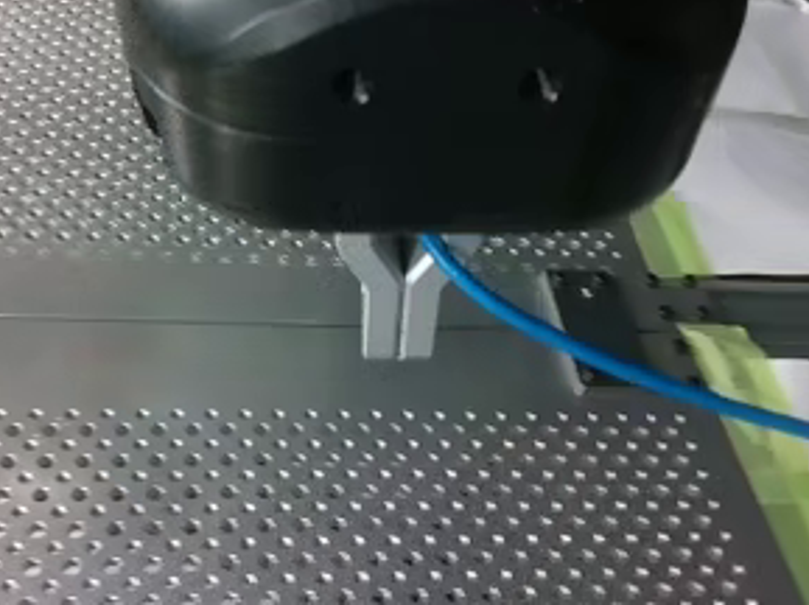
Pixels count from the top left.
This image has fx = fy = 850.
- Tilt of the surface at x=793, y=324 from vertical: 89°
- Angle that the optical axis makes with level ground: 49°
